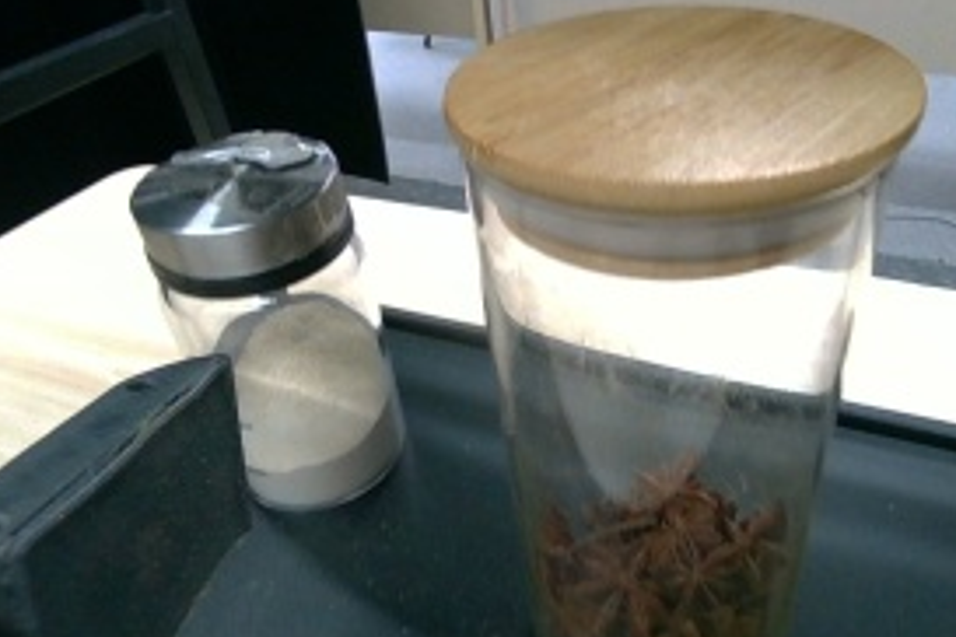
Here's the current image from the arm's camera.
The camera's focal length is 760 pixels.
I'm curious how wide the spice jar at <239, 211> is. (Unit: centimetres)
5.2

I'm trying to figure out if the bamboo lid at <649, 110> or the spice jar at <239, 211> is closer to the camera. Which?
bamboo lid

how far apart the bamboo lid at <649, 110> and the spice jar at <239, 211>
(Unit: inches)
4.9

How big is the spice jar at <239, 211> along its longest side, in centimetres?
11.6

